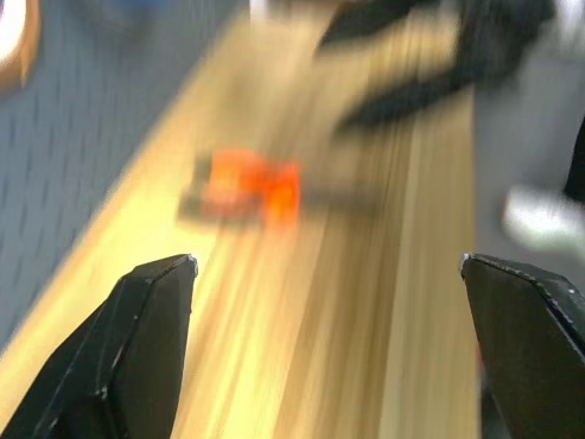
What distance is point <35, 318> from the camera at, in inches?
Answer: about 11.4 inches
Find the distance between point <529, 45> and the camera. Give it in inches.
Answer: about 8.4 inches
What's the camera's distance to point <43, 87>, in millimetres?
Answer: about 278 millimetres
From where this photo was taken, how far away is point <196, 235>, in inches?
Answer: about 13.0 inches
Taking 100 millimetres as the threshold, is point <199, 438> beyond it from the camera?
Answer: yes
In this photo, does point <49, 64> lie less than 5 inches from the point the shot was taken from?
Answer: no
